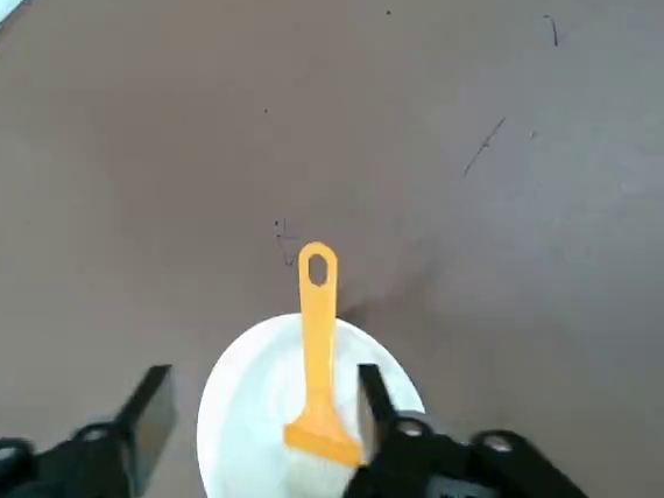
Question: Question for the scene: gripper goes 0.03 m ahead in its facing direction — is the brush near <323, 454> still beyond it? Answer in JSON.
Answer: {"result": true}

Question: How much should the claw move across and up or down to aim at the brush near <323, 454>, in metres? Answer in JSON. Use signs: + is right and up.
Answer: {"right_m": 0.024, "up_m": -0.074}

